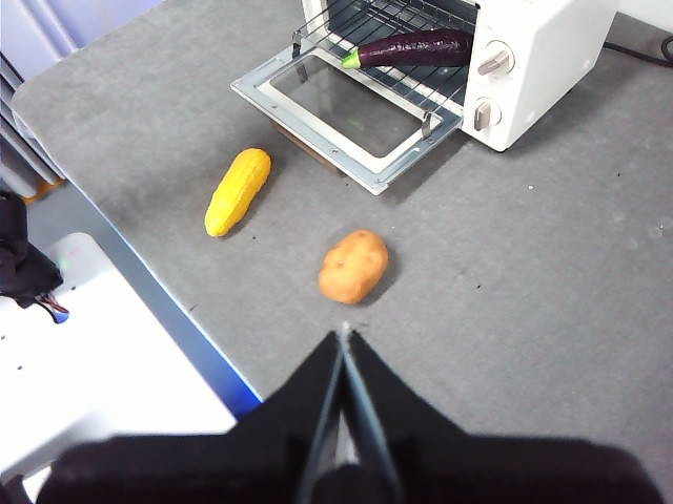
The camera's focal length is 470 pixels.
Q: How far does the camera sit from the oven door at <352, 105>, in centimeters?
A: 69.2
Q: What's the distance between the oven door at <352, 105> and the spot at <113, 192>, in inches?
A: 13.9
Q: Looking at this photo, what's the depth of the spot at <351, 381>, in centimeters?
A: 10.4
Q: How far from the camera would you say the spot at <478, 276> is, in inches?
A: 21.0
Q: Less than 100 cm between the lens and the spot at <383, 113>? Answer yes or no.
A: Yes
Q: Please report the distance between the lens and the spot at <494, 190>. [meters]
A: 0.592
